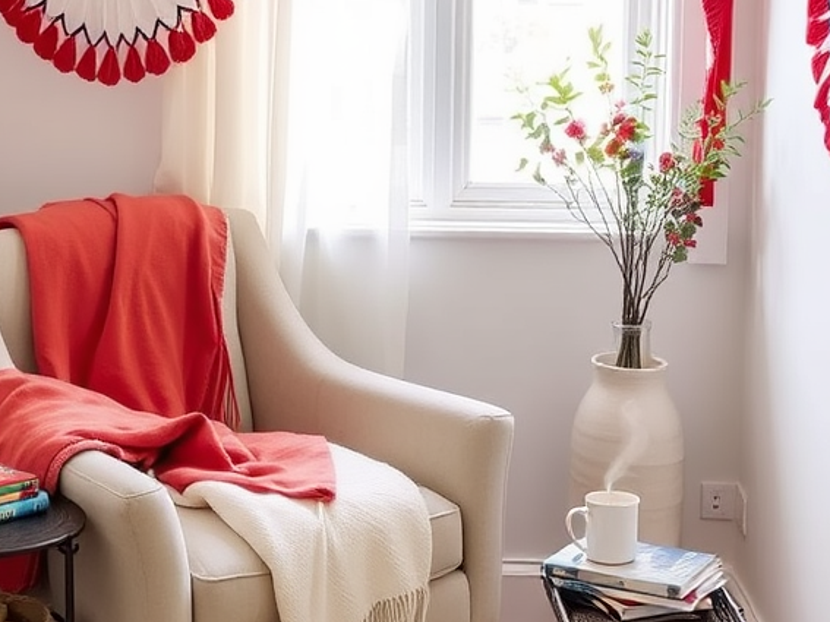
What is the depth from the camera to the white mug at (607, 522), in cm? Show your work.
Edge pixels: (602, 489), (602, 565)
Physical size across the line of sight ≈ 12.5 cm
Size in pixels = 565 - 489 = 76 px
Focal length ≈ 1680 px
Depth = focal length * physical size / size in pixels = 1680 * 12.5 / 76 = 276.3 cm
